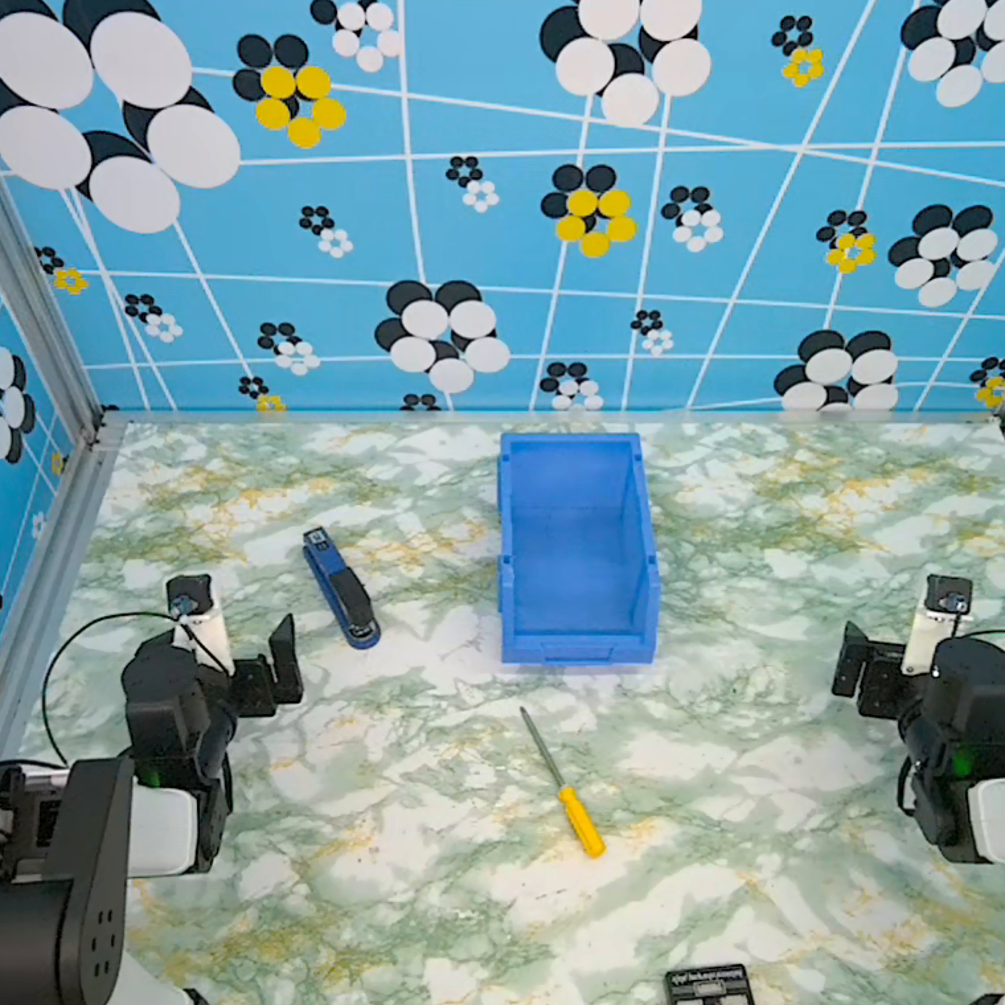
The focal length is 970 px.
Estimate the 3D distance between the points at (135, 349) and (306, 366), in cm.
20.6
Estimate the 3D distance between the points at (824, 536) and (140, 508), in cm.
79.0
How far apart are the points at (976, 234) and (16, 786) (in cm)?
104.8
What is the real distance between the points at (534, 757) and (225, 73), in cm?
72.3
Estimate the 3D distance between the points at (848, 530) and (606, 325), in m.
0.367
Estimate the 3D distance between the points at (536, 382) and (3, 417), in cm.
62.1
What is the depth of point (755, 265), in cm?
109.8
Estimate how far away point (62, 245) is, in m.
1.075
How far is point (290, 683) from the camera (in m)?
0.875
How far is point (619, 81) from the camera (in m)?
0.941
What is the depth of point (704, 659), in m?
1.008
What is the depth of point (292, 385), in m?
1.230
